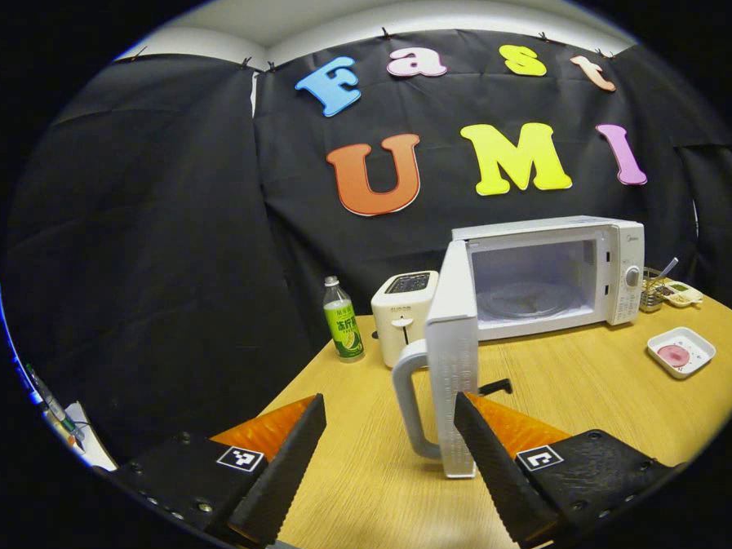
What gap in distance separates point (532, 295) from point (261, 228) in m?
0.807

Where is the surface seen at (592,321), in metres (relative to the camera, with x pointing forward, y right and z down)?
(0.374, 0.459, 0.107)

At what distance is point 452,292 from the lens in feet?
0.560

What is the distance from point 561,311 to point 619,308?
136mm

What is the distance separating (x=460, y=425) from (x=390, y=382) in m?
0.323

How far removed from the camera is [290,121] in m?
0.778

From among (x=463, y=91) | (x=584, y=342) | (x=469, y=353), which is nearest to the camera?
(x=469, y=353)

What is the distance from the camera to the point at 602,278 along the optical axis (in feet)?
1.141

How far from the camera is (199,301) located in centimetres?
61.3

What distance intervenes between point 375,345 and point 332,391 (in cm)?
18.4

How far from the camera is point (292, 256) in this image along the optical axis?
85.9 centimetres

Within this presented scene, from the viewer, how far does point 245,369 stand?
27.27 inches

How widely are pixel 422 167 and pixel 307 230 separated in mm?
426

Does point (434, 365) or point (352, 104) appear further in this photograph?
point (352, 104)

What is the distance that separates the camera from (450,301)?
0.502ft

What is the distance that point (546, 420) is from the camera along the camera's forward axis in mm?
223

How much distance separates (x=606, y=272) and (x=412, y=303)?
0.394 meters

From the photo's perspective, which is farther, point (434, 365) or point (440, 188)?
point (440, 188)

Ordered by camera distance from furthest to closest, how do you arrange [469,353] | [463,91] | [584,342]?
[463,91] → [584,342] → [469,353]

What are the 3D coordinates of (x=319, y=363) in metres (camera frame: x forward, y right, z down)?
(0.532, -0.105, 0.217)

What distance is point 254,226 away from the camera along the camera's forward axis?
30.34 inches

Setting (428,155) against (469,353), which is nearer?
(469,353)

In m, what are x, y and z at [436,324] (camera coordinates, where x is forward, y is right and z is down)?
(0.135, 0.038, 0.031)
